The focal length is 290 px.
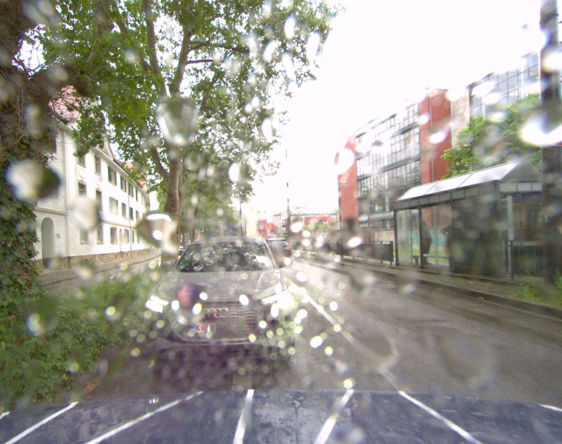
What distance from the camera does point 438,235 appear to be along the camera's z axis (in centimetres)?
1025

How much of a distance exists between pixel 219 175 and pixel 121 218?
17022 millimetres

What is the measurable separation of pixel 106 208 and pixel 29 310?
26089mm

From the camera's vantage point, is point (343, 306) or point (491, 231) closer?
point (343, 306)

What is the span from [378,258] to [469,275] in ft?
15.5

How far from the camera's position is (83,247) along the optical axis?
2029 centimetres

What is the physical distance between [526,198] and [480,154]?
813 inches

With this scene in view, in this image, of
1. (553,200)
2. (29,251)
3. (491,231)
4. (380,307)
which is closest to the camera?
(29,251)

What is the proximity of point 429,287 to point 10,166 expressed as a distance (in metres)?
9.81

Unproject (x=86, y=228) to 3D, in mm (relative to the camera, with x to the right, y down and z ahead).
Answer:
(-15196, 486, 21344)

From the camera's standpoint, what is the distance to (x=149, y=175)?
19643mm

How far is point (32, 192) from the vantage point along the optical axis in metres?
3.50

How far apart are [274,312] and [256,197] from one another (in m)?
19.4

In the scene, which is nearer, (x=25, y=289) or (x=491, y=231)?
(x=25, y=289)

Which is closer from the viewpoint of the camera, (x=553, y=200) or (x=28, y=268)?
(x=28, y=268)

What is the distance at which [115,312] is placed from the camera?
5.26 meters

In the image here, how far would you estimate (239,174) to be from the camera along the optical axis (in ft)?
61.8

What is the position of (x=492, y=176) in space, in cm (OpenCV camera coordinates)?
(592, -125, 921)

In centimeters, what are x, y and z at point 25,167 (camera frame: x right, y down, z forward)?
(-305, -65, 323)

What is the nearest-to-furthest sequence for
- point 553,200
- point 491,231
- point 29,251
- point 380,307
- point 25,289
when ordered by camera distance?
point 25,289
point 29,251
point 380,307
point 491,231
point 553,200

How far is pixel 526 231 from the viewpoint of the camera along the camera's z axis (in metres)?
10.2

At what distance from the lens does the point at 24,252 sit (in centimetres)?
327

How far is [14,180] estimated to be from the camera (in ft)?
9.73
